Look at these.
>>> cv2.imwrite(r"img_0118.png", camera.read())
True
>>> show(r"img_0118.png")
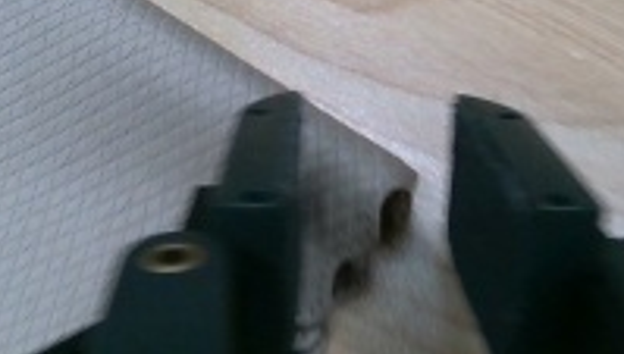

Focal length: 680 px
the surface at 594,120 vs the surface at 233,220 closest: The surface at 233,220
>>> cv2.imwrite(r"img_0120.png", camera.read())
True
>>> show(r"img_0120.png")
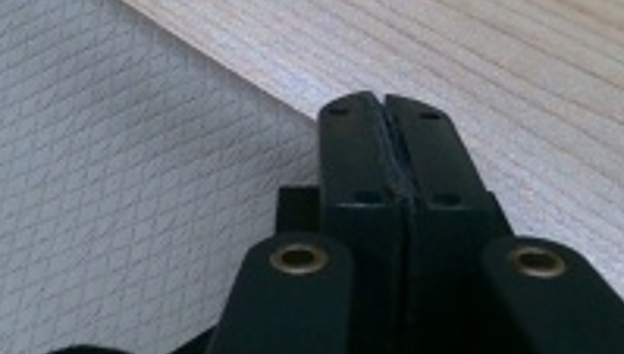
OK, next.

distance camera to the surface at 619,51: 4.9 inches
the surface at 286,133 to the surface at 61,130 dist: 1.8 inches
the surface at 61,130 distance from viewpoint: 4.7 inches
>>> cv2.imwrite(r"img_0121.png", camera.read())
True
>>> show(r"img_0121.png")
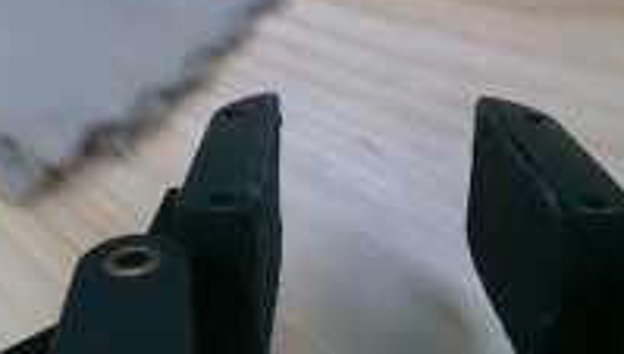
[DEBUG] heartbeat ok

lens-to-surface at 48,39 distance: 6.1 inches
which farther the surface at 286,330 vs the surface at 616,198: The surface at 286,330
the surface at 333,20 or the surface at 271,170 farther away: The surface at 333,20
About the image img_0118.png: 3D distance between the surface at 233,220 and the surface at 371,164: 1.4 inches
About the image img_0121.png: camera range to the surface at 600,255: 2.7 inches
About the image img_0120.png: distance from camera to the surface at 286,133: 4.0 inches
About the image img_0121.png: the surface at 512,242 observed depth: 3.2 inches
